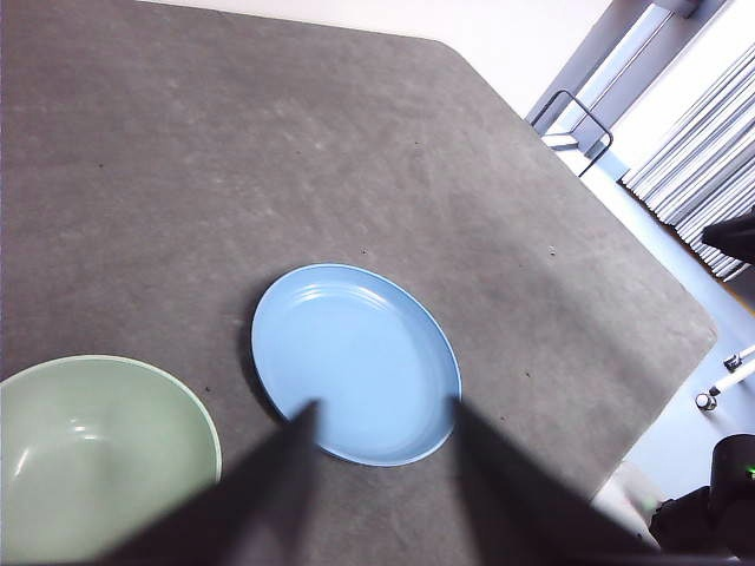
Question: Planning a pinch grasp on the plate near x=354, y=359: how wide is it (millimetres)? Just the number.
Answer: 199

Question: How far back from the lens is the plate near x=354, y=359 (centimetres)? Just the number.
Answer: 47.8

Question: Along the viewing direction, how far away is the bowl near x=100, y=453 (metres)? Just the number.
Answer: 0.345

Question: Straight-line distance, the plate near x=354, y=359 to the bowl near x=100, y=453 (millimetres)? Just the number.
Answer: 208

